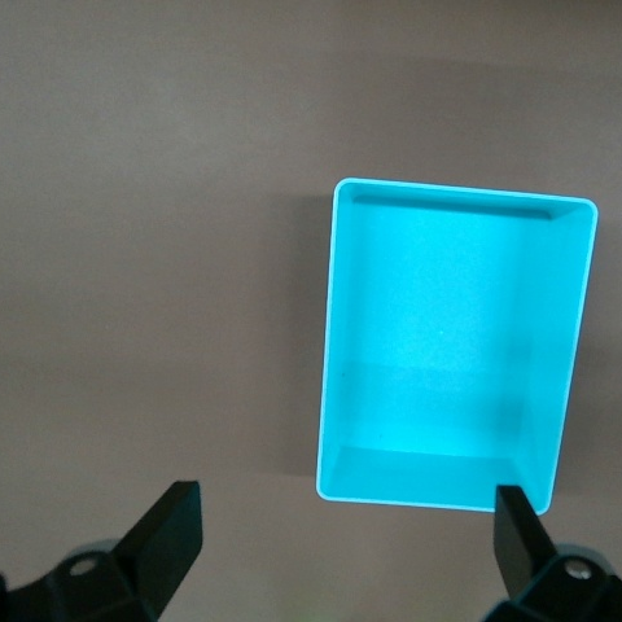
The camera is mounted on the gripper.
gripper pushed 100 cm where it points... still short of the bin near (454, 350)? Reply YES or NO. NO
The gripper needs to line up with the bin; what side-to-side move does that take? Use cm. Roughly is fine. Leave out the unit. Positive means right. 9
